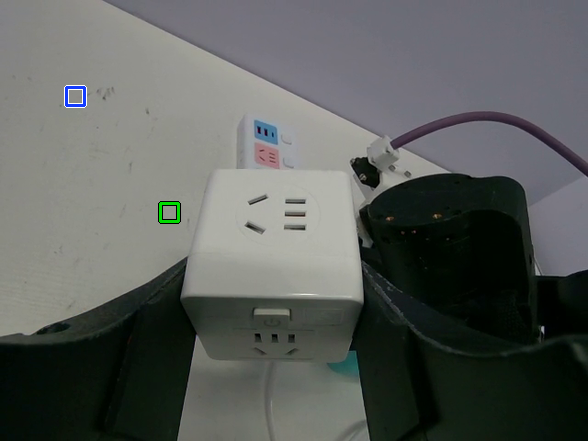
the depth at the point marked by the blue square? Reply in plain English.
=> The point marked by the blue square lies at roughly 39.2 cm from the camera.
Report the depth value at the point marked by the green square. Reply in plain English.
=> Along the camera's viewing axis, the point marked by the green square is 37.8 cm out.
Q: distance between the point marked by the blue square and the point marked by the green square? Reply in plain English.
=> The 3D distance between the point marked by the blue square and the point marked by the green square comes to 16.9 cm.
